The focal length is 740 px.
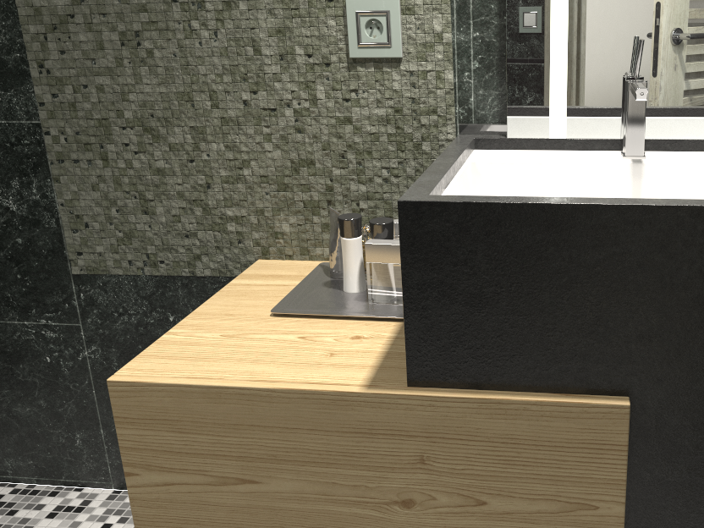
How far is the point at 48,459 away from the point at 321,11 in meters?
1.55

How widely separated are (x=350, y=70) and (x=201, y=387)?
81 centimetres

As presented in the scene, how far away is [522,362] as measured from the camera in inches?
46.4

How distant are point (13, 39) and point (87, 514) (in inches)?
50.4

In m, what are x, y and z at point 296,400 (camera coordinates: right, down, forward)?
(-0.09, 0.23, 1.29)

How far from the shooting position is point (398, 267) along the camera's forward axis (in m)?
20.3

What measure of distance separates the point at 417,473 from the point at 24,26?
1.44 meters

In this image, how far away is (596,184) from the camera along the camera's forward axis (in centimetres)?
148

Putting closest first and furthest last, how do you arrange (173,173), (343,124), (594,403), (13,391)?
(594,403) < (343,124) < (173,173) < (13,391)

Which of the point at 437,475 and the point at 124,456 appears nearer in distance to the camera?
the point at 437,475

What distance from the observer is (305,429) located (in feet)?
4.29

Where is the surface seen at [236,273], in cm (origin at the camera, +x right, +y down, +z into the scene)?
(-29, 2, 199)

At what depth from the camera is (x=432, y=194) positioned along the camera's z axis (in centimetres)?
120

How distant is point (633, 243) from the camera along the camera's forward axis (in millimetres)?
1062

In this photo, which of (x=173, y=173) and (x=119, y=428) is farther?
(x=173, y=173)

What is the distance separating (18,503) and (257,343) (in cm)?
127

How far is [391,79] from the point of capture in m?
1.71

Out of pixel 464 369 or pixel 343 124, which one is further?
pixel 343 124

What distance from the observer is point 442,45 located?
165cm

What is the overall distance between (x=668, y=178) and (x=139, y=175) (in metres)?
1.29

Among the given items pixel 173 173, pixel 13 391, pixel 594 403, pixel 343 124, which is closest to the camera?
pixel 594 403

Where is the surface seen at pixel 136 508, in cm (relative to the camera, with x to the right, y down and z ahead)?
(-39, 45, 147)

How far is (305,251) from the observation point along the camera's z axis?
6.29 ft
